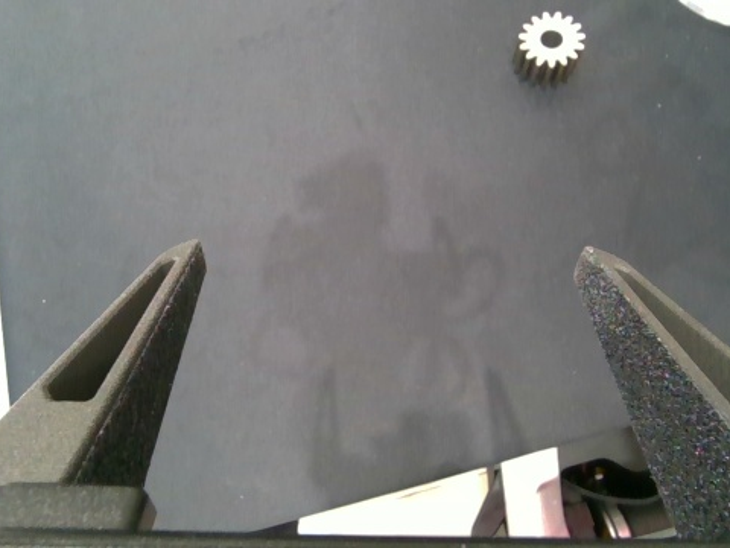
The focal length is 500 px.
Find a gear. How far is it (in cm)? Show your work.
Position in the image: (551, 38)
Opposite edges: (519, 37), (578, 59)
Span in the image = √((578 - 519)² + (59 - 37)²) = 63 px
Real span ≈ 4.1 cm
Depth = focal length × real span / span in the image = 500 × 4.1 / 63 = 32.5 cm
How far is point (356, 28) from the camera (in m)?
0.377
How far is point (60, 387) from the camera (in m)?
0.079
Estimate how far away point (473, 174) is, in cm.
34.1
